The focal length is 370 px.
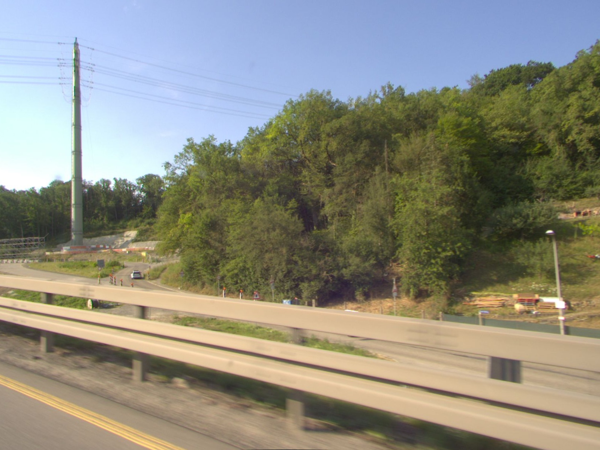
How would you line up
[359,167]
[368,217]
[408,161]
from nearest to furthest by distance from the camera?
[368,217], [408,161], [359,167]

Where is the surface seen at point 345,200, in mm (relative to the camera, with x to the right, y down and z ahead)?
(5910, -3145, 48944)

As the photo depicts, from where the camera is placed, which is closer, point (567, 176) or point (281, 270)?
point (281, 270)

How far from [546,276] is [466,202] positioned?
36.4 ft

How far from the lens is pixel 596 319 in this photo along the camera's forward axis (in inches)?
1122

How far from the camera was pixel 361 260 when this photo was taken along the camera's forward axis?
3849 centimetres

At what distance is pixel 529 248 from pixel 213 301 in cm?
3405

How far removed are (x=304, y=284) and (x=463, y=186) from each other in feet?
66.2

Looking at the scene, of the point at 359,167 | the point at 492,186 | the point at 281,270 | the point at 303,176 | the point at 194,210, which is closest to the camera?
the point at 281,270

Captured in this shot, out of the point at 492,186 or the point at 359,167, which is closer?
the point at 359,167

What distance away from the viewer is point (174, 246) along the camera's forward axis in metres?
67.7

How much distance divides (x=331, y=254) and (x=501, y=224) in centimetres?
1902

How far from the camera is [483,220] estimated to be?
47625mm

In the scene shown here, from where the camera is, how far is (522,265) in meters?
37.5

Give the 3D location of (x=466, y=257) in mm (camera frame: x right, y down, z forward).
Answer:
(17424, 3240, 39450)

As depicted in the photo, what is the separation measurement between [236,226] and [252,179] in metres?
12.9

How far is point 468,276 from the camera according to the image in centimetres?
3786

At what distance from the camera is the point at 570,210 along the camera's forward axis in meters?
45.7

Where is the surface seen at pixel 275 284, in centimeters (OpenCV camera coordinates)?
(-279, 625, 3989)

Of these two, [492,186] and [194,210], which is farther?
[194,210]

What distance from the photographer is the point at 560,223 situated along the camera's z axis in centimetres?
4292

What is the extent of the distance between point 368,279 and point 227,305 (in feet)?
53.5

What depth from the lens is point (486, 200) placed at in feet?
157
